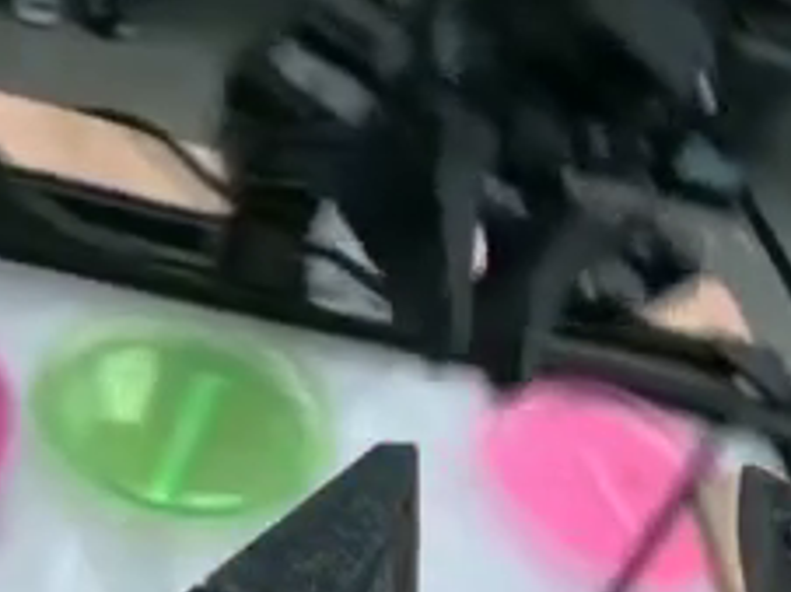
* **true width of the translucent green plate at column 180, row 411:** 14.8 centimeters.
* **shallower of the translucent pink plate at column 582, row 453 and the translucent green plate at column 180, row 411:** The translucent green plate.
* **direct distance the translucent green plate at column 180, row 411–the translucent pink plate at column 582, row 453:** 23.5 centimeters.
